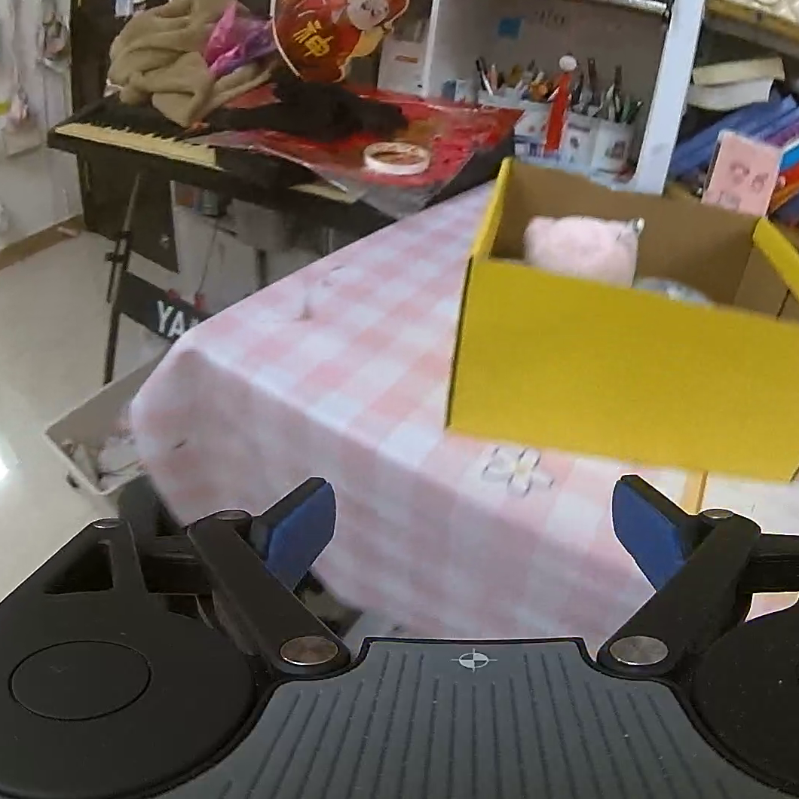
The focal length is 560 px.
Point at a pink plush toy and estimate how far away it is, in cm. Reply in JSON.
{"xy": [597, 249], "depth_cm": 36.0}
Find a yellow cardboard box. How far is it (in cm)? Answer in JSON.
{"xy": [559, 362], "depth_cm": 30.2}
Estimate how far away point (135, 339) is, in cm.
126.3
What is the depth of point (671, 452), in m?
0.328
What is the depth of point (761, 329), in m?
0.274
